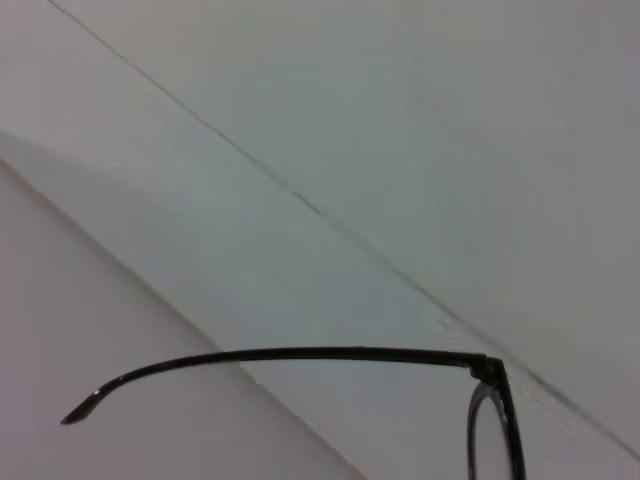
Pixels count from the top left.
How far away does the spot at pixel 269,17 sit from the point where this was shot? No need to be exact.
The camera is 0.51 m from the spot at pixel 269,17.

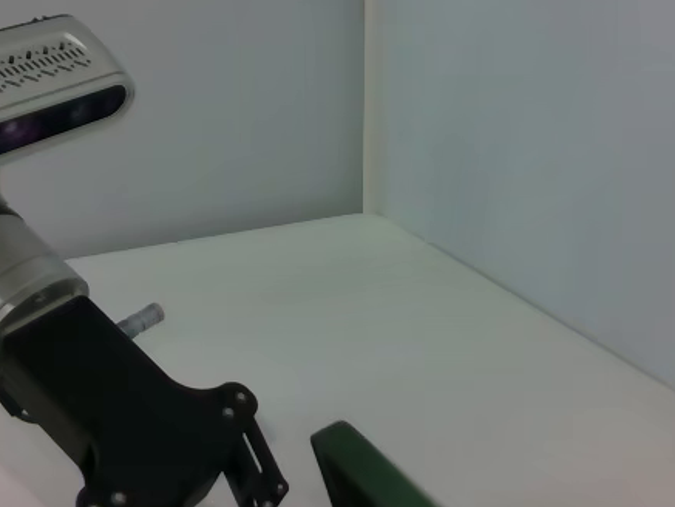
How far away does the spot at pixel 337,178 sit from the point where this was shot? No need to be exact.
The camera is 0.84 m from the spot at pixel 337,178.

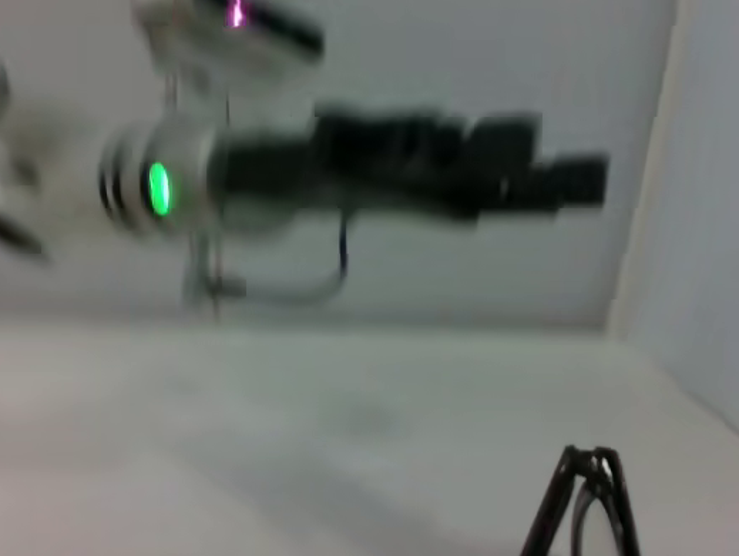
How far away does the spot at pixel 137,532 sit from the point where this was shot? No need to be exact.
The camera is 0.44 m from the spot at pixel 137,532.

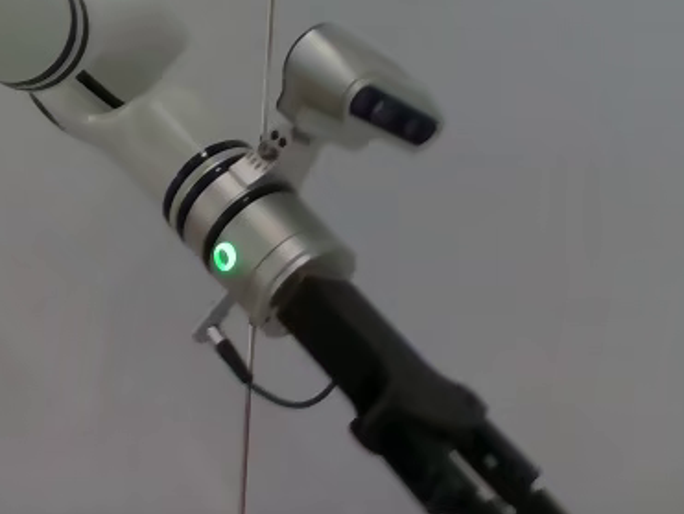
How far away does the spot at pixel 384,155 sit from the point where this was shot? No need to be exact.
The camera is 0.75 m from the spot at pixel 384,155.

